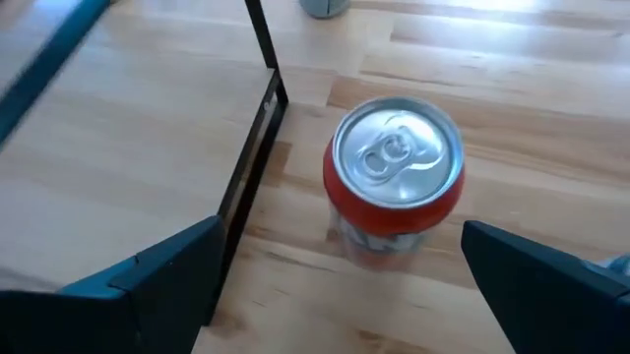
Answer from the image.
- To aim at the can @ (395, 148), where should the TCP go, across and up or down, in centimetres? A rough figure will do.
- The in-plane displacement between the gripper axis and the can @ (395, 148) amounts to 2 cm right and 2 cm up.
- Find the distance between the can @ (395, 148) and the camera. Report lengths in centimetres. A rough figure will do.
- The depth of the can @ (395, 148) is 14 cm.
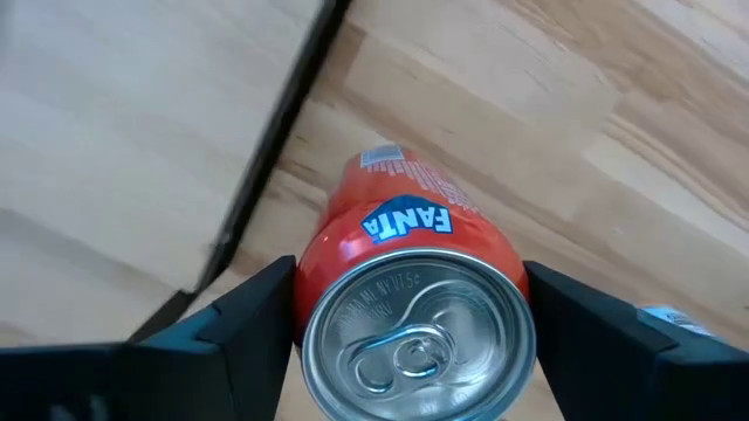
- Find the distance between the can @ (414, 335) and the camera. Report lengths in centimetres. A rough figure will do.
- The depth of the can @ (414, 335) is 9 cm.
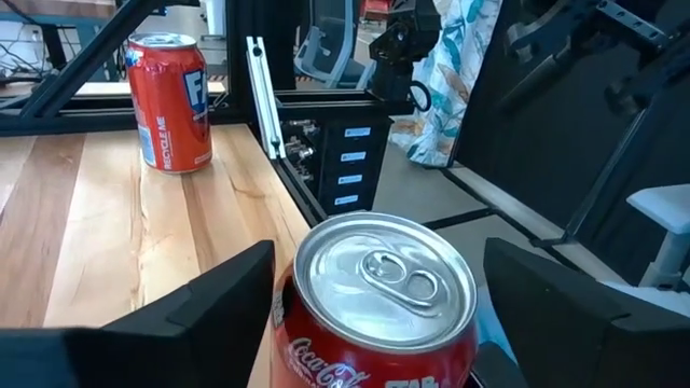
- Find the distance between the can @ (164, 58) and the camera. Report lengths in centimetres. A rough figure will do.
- The depth of the can @ (164, 58) is 29 cm.
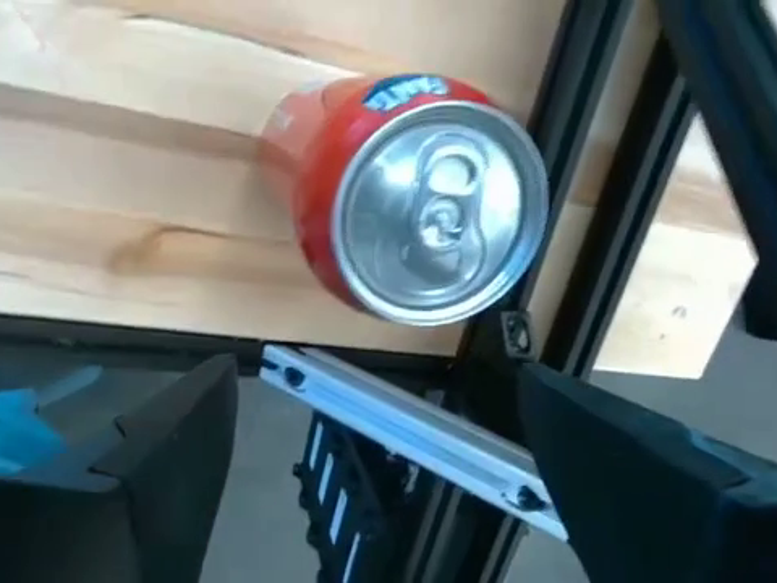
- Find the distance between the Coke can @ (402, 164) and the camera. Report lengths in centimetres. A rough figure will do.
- The depth of the Coke can @ (402, 164) is 12 cm.
